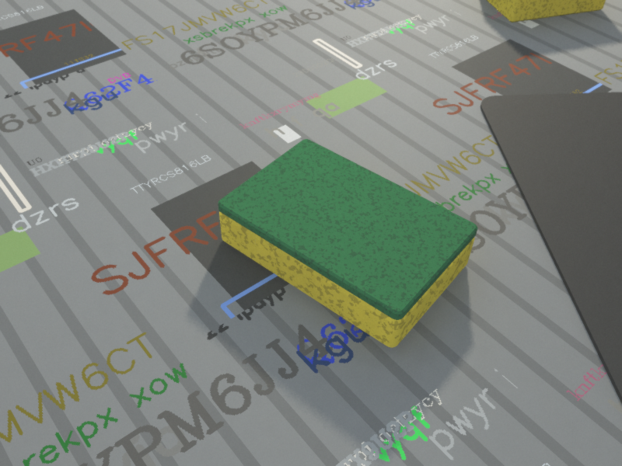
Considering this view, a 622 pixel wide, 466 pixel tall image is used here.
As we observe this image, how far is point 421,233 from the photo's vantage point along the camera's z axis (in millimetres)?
304

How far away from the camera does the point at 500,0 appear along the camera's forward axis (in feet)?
1.72

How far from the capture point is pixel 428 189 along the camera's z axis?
1.210ft

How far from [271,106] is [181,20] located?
143mm

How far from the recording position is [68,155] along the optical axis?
38.3 centimetres

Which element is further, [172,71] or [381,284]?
[172,71]

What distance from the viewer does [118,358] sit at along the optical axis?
28.3cm

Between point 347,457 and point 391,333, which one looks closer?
point 347,457

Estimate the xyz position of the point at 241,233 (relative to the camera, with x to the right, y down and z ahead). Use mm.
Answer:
(-35, 0, 317)

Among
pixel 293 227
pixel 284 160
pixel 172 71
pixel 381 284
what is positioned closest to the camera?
pixel 381 284

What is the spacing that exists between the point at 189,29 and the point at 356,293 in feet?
1.02

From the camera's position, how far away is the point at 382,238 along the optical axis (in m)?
0.30

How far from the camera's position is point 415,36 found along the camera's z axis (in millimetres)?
498

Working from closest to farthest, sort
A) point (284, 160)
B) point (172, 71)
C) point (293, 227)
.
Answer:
point (293, 227)
point (284, 160)
point (172, 71)

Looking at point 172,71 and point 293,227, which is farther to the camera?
point 172,71

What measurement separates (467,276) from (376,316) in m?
0.07

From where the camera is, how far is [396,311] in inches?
10.65

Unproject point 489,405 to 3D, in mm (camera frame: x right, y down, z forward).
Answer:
(77, 74, 271)

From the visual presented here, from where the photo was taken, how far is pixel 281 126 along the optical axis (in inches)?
16.11

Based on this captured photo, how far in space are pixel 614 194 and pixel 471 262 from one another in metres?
0.11

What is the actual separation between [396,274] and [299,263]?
4.6 centimetres

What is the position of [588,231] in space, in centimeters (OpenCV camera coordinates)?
(15.1, -0.1, 34.4)

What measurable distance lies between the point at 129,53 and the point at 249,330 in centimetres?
27.1
